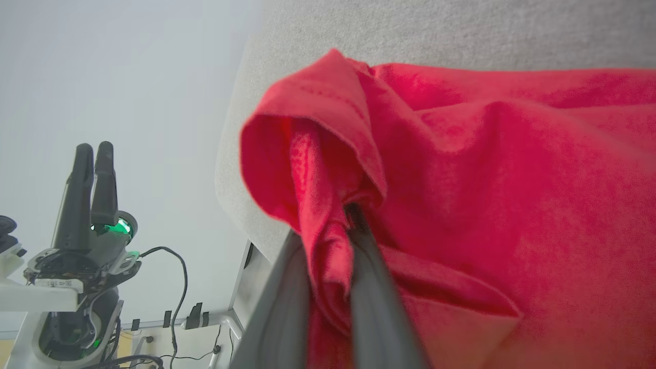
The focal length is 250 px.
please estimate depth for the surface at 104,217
24.6 centimetres

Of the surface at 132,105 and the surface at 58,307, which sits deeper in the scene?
the surface at 132,105

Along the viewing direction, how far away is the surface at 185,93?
57.5 centimetres

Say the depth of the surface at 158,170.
62.6 centimetres

